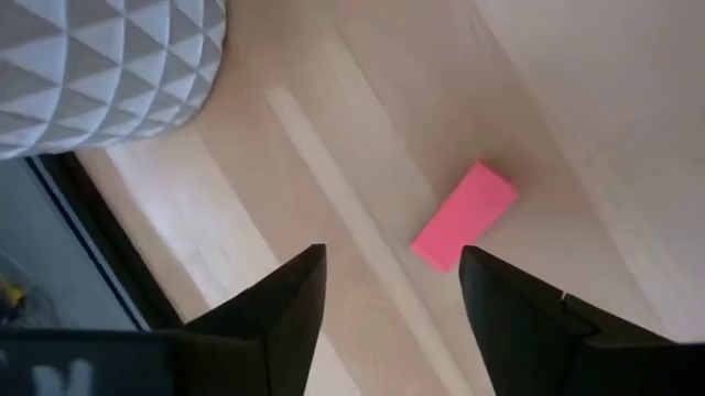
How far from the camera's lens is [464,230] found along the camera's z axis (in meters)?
0.144

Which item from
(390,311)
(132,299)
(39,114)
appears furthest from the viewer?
(132,299)

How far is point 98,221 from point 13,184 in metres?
0.066

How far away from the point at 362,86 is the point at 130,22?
0.279ft

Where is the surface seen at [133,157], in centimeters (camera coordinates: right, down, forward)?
(-13.0, -2.6, 20.7)

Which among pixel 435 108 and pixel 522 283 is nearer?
pixel 522 283

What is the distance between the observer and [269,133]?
17.1 cm

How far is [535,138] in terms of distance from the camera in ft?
0.429

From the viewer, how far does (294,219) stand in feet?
0.583

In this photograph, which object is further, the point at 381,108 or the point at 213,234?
the point at 213,234

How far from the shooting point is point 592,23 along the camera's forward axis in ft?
0.382

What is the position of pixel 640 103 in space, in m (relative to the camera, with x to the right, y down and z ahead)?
(0.094, -0.032, 0.117)

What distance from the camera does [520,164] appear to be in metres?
0.135

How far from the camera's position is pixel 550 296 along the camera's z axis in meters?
0.071

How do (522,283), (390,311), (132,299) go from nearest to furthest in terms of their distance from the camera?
(522,283) → (390,311) → (132,299)

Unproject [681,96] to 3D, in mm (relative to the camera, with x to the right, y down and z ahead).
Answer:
(104, -34, 113)

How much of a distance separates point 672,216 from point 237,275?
0.644 feet

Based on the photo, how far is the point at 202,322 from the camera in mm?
61

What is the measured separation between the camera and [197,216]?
0.200 metres

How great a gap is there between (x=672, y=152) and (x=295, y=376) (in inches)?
5.36

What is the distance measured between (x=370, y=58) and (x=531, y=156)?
74 millimetres

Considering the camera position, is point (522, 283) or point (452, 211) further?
point (452, 211)

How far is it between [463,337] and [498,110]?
0.100 metres
